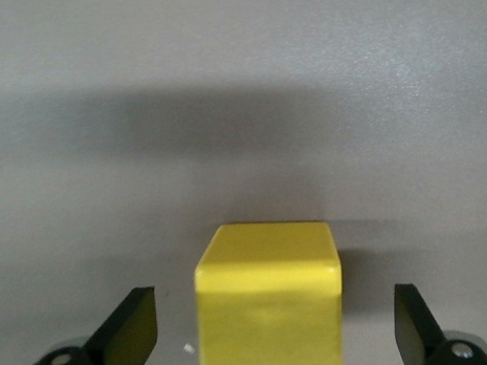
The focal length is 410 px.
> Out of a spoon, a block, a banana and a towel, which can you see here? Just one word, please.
Block
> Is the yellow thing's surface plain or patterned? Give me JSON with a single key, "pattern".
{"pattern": "plain"}
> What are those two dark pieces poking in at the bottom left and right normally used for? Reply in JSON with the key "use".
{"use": "gripping and holding objects"}
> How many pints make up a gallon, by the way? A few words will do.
Eight pints
